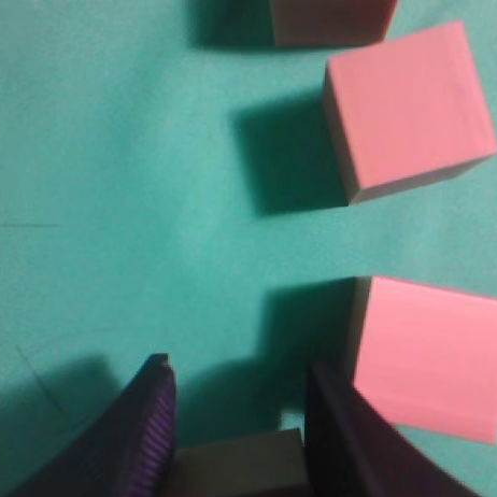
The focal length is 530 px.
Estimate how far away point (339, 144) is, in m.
0.132
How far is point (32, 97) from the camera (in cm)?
15.4
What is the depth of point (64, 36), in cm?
15.5
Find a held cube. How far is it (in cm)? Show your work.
Pixel: (240, 476)
Edge pixels: (171, 472), (306, 472)
Apparent size = 306 - 171 = 135 px
Physical size ~ 2.8 cm
Depth = focal length * physical size / apparent size = 530 * 2.8 / 135 = 11.0 cm
